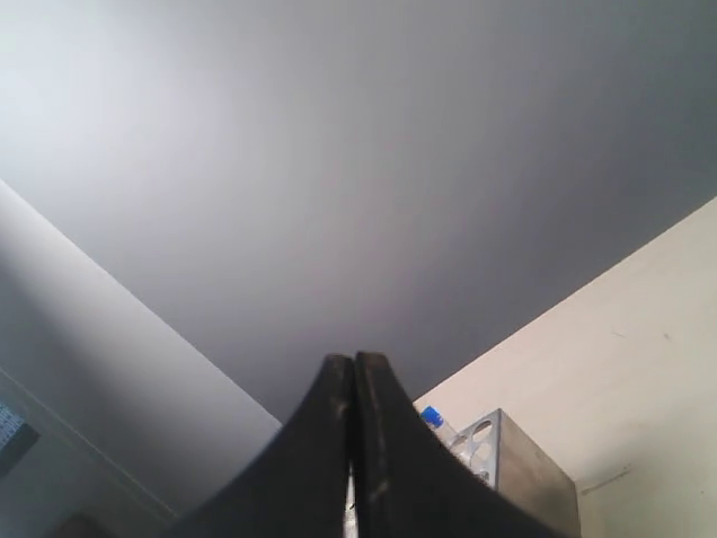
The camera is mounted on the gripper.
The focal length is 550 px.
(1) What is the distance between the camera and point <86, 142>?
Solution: 96.2 centimeters.
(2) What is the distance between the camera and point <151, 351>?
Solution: 119.1 centimeters.
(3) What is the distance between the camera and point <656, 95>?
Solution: 74.0 centimeters.
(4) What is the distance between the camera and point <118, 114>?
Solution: 92.3 centimeters.
